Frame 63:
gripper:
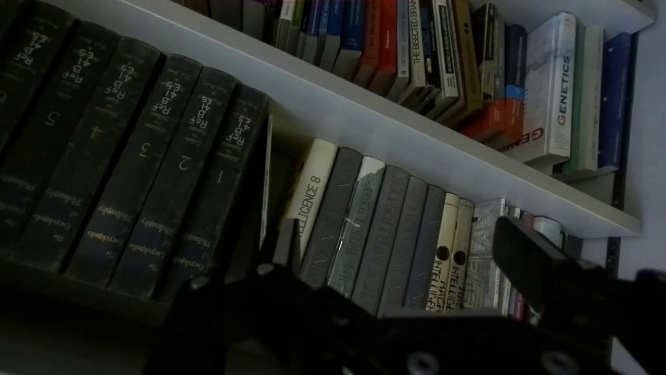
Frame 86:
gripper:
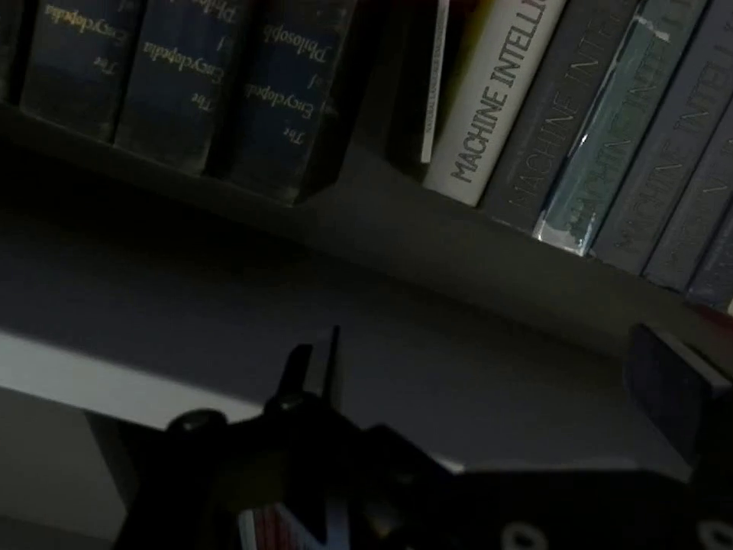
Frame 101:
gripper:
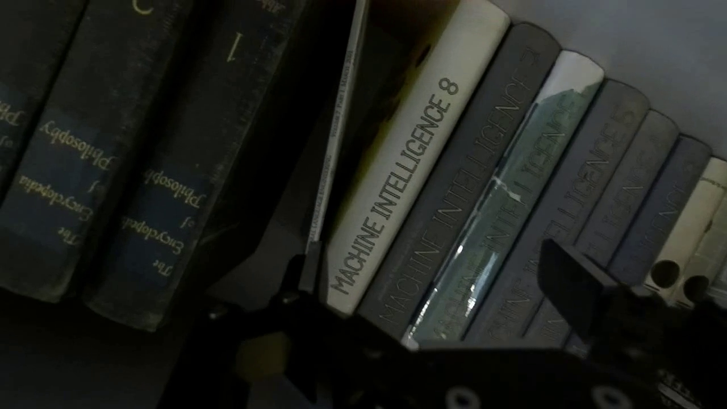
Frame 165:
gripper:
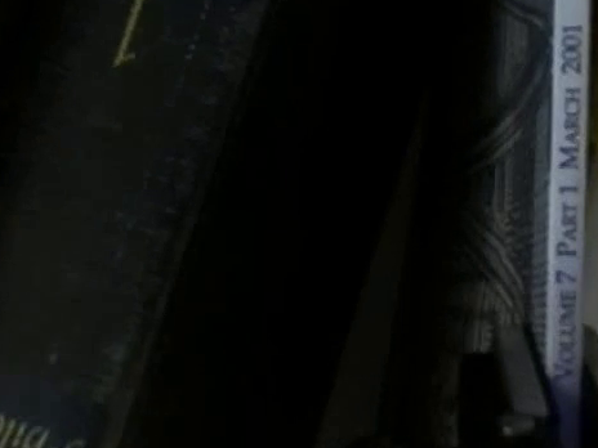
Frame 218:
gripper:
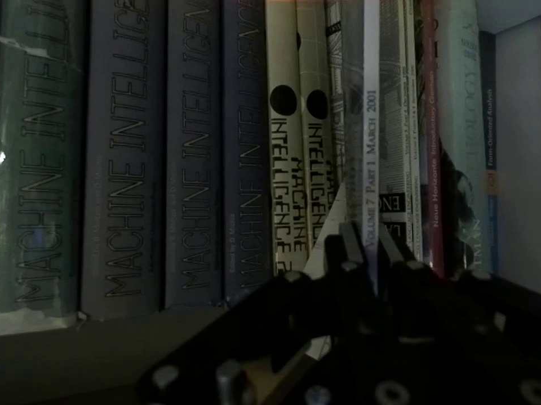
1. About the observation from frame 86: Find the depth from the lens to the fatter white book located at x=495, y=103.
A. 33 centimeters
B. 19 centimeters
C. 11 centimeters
A
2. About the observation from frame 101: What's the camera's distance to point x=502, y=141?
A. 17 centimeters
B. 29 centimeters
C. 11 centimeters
B
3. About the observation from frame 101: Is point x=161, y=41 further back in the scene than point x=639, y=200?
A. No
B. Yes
A
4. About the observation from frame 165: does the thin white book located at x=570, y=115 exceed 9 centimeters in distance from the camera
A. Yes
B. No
A
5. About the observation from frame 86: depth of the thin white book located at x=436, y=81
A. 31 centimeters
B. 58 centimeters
A
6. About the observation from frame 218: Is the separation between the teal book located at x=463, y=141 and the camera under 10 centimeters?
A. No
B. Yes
A
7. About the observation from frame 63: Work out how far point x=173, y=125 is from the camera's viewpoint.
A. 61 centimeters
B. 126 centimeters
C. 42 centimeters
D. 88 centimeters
C
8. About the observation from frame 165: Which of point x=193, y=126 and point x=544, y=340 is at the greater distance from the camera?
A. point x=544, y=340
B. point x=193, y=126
B
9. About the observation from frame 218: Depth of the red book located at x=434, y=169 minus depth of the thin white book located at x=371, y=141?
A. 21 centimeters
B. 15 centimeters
B
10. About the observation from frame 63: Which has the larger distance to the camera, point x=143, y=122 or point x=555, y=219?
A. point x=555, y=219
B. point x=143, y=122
A
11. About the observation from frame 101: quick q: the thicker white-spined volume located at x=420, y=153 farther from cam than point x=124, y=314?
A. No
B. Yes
B
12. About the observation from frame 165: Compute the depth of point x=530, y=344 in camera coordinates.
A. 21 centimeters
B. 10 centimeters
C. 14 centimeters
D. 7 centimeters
C
